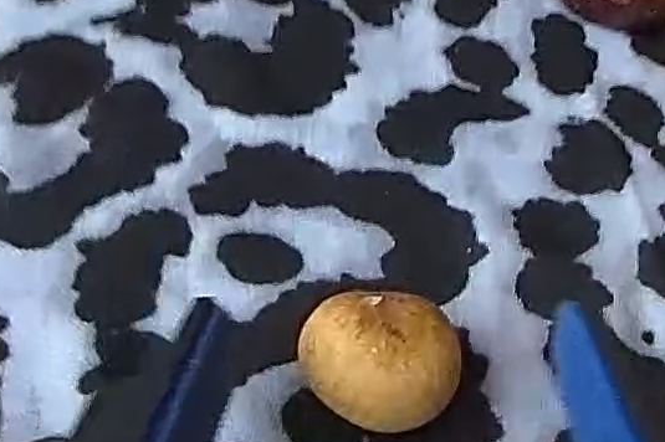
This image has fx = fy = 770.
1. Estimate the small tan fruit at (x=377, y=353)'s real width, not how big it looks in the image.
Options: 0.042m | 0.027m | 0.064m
0.027m
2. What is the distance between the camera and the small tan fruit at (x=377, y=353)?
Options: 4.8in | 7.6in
4.8in
